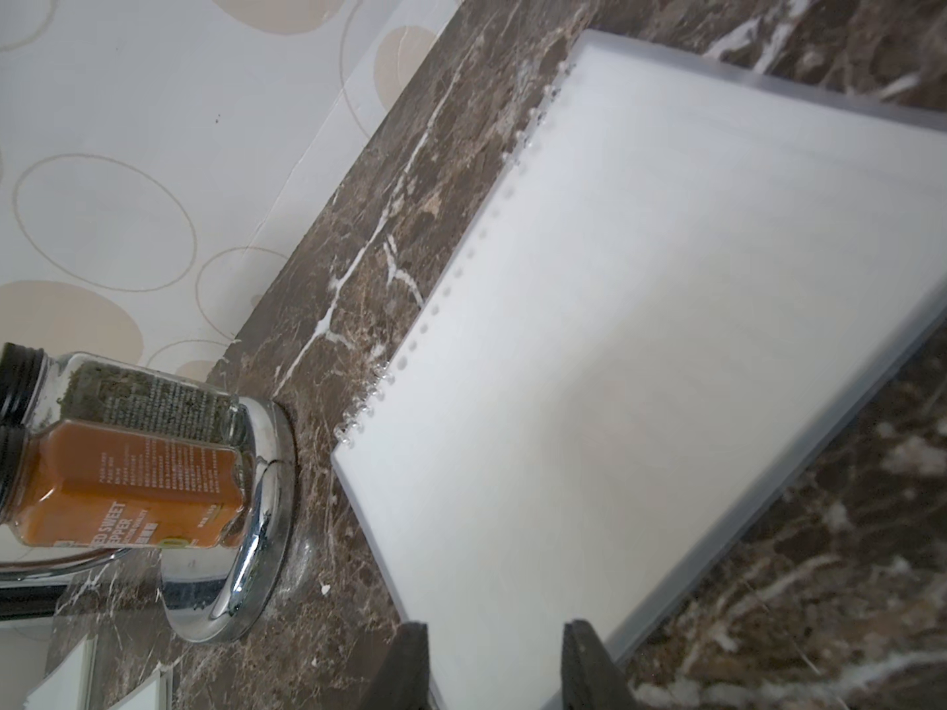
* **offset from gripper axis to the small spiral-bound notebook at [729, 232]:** right by 3 inches and up by 3 inches
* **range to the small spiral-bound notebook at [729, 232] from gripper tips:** 5 inches
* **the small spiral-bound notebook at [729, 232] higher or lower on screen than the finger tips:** higher
